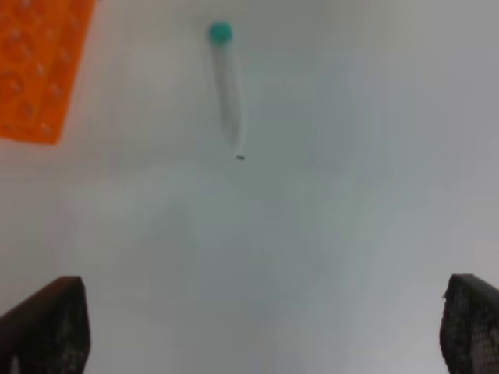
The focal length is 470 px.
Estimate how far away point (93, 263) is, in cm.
39.6
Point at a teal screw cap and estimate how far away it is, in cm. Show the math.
Pixel: (221, 30)
Edge pixels: (209, 33), (232, 33)
Apparent size = 232 - 209 = 23 px
Physical size ≈ 2.2 cm
Depth = focal length * physical size / apparent size = 470 * 2.2 / 23 = 45.0 cm
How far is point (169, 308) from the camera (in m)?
0.386
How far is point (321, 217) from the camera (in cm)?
40.3
